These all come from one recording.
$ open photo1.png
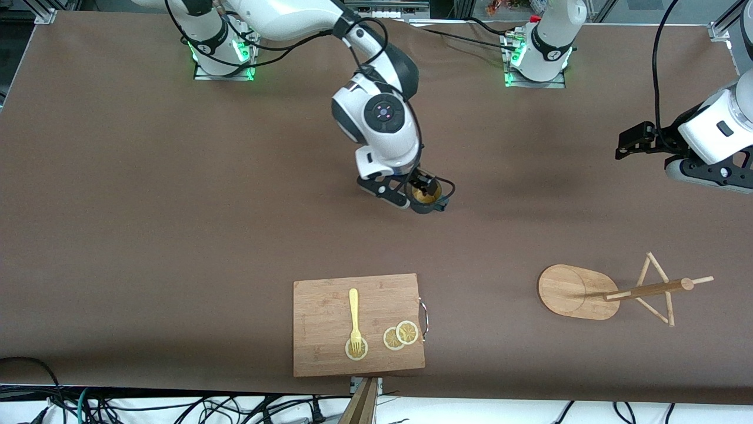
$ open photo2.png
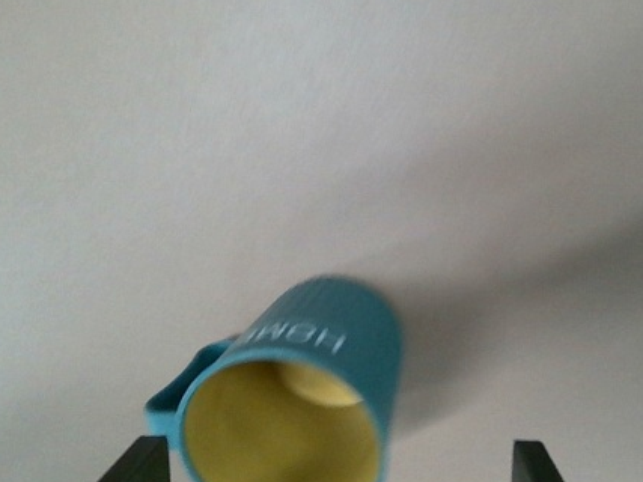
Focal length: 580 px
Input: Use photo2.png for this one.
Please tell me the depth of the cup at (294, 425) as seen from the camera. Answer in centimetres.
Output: I'd say 29.0 cm.
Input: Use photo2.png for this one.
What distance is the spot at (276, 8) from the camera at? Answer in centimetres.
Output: Depth: 27.5 cm.
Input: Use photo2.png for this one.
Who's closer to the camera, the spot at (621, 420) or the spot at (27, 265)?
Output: The spot at (621, 420) is in front.
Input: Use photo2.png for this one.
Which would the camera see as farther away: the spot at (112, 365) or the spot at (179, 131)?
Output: the spot at (112, 365)
